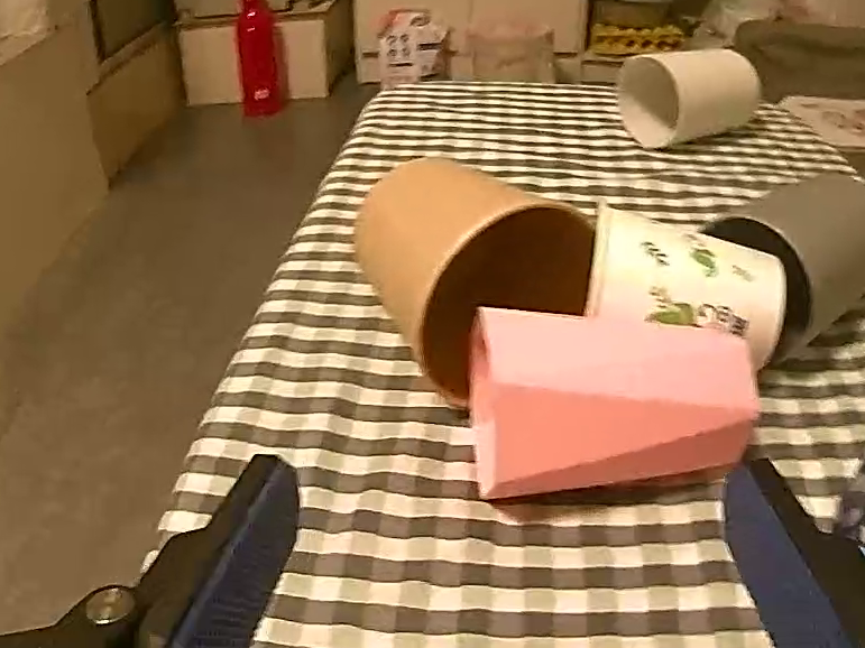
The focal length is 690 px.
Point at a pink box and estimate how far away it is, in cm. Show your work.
Position in the image: (576, 401)
Opposite edges: (613, 319), (618, 483)
Size in the image = √((618 - 613)² + (483 - 319)²) = 164 px
Real size ≈ 5.6 cm
Distance = focal length · real size / size in the image = 690 · 5.6 / 164 = 23.6 cm
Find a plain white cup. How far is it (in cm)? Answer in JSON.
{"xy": [675, 98], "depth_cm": 51.1}
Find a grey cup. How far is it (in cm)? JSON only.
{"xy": [825, 230], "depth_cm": 28.8}
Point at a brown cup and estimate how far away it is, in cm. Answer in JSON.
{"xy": [451, 240], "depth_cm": 24.1}
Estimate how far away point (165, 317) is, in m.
1.12
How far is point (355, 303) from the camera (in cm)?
33.8
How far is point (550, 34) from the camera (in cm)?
184.7
